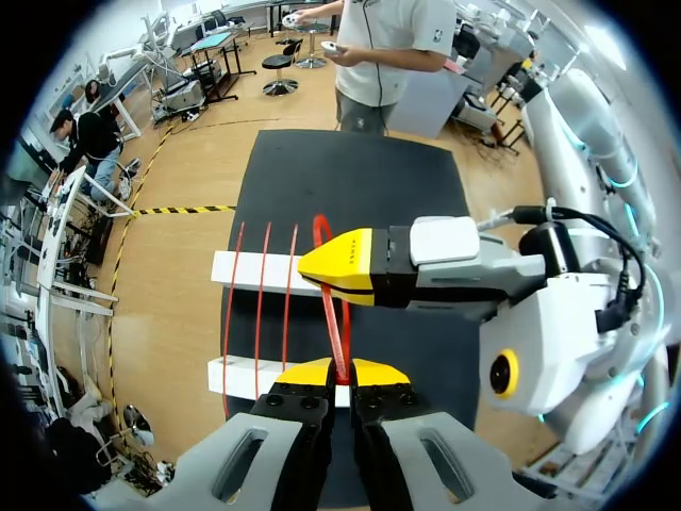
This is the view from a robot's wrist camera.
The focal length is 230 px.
**Question:** Of the surface at <316, 115> and the surface at <389, 185>, which is a longer way from the camera? Answer in a sentence.
**Answer:** The surface at <316, 115> is farther.

**Question:** Based on this photo, what's the distance between the surface at <389, 185> and the surface at <369, 79>? Tell me briefly.
**Answer:** About 39.3 centimetres, straight-line.

**Question:** Does the surface at <241, 116> or the surface at <334, 300> sit farther from the camera? Answer in a sentence.
**Answer:** That would be the surface at <241, 116>.

**Question:** Now find how far the surface at <316, 115> is from the surface at <334, 300>. Tell me briefly.
**Answer:** Estimated: 178.7 centimetres.

**Question:** Find the depth of the surface at <180, 407>. Answer in a sentence.
**Answer:** It's 95.8 centimetres away.

